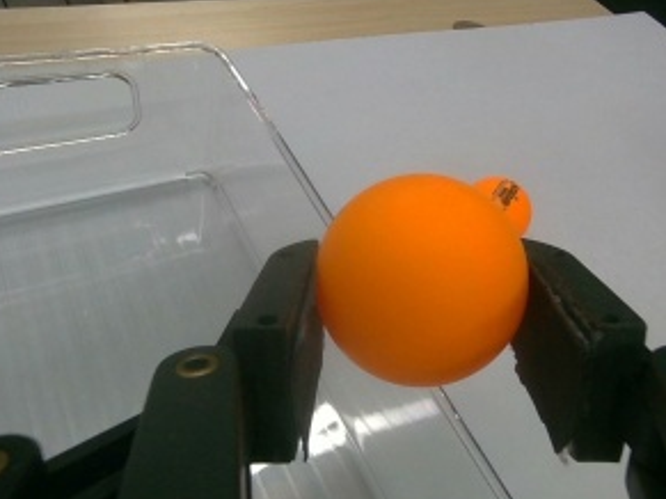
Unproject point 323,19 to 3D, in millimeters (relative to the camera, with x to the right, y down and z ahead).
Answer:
(-7, -203, 438)

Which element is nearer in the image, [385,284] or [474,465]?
[385,284]

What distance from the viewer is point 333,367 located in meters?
0.218

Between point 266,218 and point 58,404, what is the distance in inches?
4.45

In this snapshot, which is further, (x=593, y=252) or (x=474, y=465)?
(x=593, y=252)

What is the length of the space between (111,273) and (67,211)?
4.1 centimetres

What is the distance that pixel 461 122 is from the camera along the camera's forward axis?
0.353 meters

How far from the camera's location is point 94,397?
19.7cm

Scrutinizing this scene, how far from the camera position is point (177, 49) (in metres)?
0.208

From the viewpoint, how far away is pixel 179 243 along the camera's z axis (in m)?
0.246

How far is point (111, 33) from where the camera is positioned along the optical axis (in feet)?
1.202

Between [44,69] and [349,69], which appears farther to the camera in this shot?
[349,69]

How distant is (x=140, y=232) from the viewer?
246mm

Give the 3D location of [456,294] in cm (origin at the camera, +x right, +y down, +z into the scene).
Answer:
(1.8, 0.6, 7.1)

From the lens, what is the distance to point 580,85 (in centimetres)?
42.2

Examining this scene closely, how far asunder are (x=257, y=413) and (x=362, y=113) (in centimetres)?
28.8

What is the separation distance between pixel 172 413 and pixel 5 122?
272 millimetres
